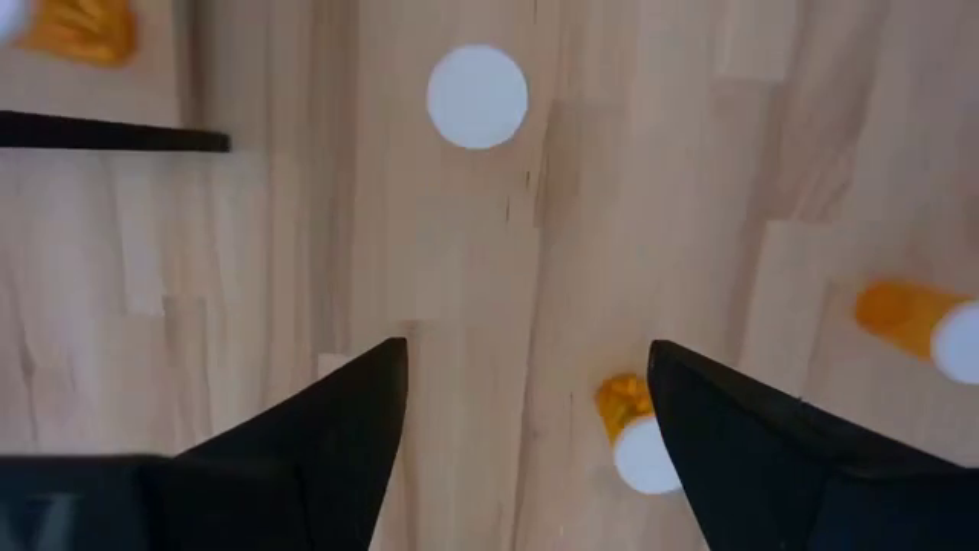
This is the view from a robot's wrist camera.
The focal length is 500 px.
**Suppose the white cap located at x=478, y=83 slid a tiny bit left within the picture. Would its on-screen distance from the bottle located at x=77, y=29 grow?**
No.

**Which way would a fan aimed from the white cap located at x=478, y=83 at the bottle located at x=77, y=29 push the air, left or right as seen by the camera?**
Left.

